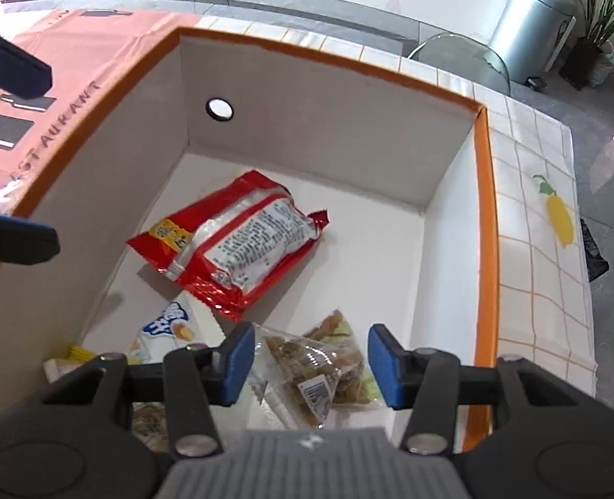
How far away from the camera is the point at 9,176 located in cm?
28.3

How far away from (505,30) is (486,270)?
146.5 cm

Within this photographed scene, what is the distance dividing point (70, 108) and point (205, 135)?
0.17m

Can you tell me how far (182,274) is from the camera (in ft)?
0.71

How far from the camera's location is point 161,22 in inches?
16.92

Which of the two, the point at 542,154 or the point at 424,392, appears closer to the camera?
the point at 424,392

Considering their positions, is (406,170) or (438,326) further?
(406,170)

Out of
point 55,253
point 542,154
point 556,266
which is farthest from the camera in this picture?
point 542,154

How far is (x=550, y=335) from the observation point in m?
0.27

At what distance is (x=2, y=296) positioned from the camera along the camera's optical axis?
0.470ft

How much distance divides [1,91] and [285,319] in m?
0.44

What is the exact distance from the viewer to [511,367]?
81 mm

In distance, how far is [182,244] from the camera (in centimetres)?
22.7

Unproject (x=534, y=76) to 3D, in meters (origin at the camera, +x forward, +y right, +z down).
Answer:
(1.249, 0.893, -0.678)

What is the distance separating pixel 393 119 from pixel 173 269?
16.9 centimetres

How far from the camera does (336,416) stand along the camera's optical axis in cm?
22.1

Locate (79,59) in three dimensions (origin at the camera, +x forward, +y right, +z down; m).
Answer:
(0.380, -0.280, -0.229)

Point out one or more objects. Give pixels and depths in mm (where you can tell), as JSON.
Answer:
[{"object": "pink cloth", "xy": [73, 43], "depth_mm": 398}, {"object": "orange-rimmed white box", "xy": [330, 58], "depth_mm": 223}, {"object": "white-blue pack", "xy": [166, 331]}, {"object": "red snack pack", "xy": [234, 237], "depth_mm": 233}]
